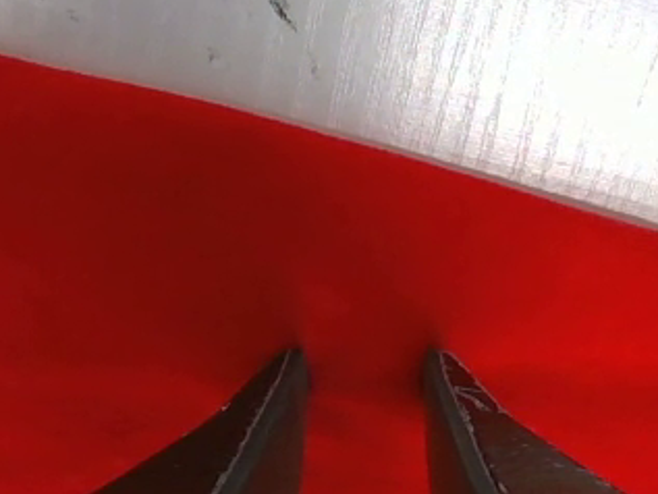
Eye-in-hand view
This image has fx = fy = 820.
Tell me the distance from the viewpoint to the point at [187, 285]. I need it in mm.
=> 137 mm.
What is the distance between the point at [347, 175] and the point at [138, 333], measured point to point in mm?
=> 45 mm.
The point at [642, 142] is how far from the point at [113, 94] in mm?
=> 90 mm.
Tell me how far it is between the point at [156, 225] and the point at [187, 285]. I need it in mm.
=> 11 mm.
I need to know if the point at [642, 142] is closer than 200 mm to the camera.
=> Yep.
How far from the camera would you say the point at [156, 225] is in mm?
=> 134 mm.
How far from the camera would you say the point at [347, 175] is in mm?
=> 133 mm.
What depth would a depth sensor at the camera report for the point at [138, 333] in mm?
=> 140 mm.
